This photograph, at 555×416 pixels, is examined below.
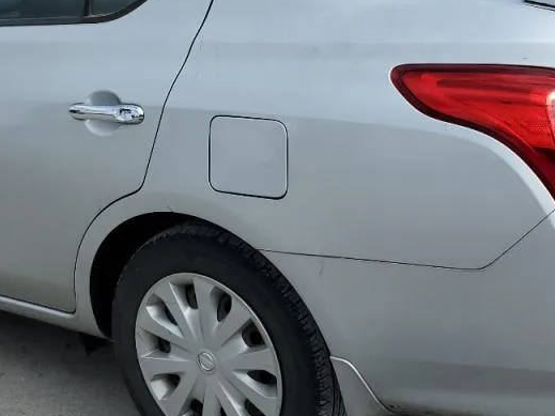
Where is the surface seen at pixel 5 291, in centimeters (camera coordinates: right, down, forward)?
(-79, 24, 330)

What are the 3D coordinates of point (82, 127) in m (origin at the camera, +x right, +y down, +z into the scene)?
(-0.49, -0.20, 2.87)

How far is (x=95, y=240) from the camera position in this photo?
9.65ft

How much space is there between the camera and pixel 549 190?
2.26 meters

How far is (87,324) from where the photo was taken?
3.15 m

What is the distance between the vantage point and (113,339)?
3.06m

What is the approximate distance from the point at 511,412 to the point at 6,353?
1949mm

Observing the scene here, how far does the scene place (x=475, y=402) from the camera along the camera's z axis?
249cm

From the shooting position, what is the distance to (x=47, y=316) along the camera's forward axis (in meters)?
3.25

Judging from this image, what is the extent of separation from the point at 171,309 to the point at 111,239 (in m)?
0.26

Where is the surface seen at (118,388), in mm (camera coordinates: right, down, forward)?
(-491, 554, 3531)

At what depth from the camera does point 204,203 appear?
2643mm

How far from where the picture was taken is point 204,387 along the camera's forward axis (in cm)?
286

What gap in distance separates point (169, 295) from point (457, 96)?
3.03 feet

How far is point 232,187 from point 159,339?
0.54 m

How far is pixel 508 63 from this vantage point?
2308 mm
